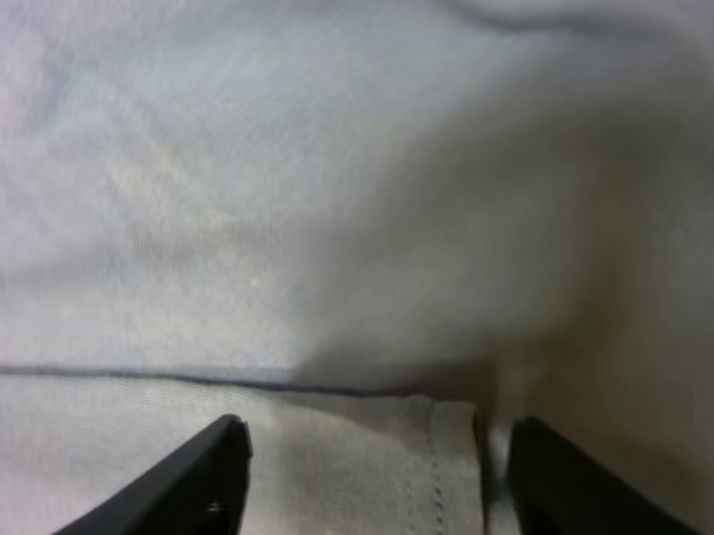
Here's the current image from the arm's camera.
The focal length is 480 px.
closer one? the surface at (274, 128) / the surface at (699, 195)
Reply in plain English.

Out of the surface at (274, 128) and the surface at (699, 195), closest to the camera is the surface at (699, 195).

what depth is the surface at (60, 244) at
Reply in plain English.

The camera is separated from the surface at (60, 244) by 13.8cm.

Which sits further from the lens, the surface at (45, 425) or the surface at (664, 391)? Reply in plain English.

Of the surface at (664, 391) and the surface at (45, 425), the one farther from the camera is the surface at (45, 425).

i need the depth for the surface at (75, 507)
Reply in plain English.

The camera sees the surface at (75, 507) at a depth of 15.1cm.

camera to the surface at (525, 294) distance pls
Reply in plain English.

The surface at (525, 294) is at a depth of 9.7cm.

